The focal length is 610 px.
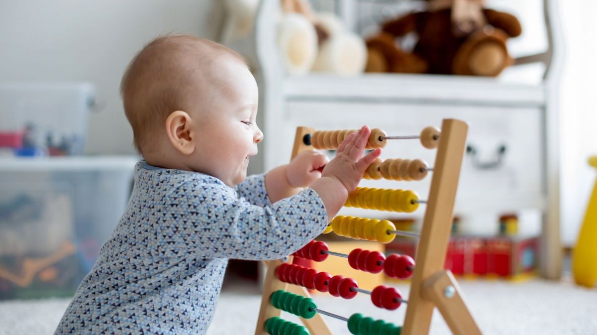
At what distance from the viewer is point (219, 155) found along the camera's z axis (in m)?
0.74

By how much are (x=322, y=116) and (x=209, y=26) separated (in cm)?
62

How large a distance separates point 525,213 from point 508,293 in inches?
30.4

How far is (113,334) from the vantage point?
709mm

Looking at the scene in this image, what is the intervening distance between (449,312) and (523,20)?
6.20 feet

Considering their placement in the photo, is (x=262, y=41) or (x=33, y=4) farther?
(x=33, y=4)

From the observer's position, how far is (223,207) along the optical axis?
68 centimetres

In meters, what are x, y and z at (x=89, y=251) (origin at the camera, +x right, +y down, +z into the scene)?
(-0.50, 0.20, 1.45)

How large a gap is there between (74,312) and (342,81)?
0.98 metres

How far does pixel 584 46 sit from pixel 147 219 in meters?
1.95

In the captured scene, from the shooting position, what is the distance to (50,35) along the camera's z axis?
6.00ft

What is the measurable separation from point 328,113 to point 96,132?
761 millimetres

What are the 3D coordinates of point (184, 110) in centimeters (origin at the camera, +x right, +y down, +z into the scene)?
(-14, -7, 72)

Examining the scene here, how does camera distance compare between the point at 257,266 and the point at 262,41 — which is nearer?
the point at 262,41

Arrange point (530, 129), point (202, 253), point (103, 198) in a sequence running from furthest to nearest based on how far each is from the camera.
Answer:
point (530, 129) > point (103, 198) > point (202, 253)

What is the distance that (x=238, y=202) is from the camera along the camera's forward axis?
697mm

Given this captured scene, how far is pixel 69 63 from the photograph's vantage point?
184 cm

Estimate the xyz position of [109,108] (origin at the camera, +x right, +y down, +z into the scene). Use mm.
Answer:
(-575, -179, 1855)

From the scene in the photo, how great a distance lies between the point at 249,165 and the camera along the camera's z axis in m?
1.62

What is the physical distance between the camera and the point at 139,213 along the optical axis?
74cm

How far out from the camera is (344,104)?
1558mm

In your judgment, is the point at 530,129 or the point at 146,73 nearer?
the point at 146,73

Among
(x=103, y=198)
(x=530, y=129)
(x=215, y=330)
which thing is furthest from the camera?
(x=530, y=129)
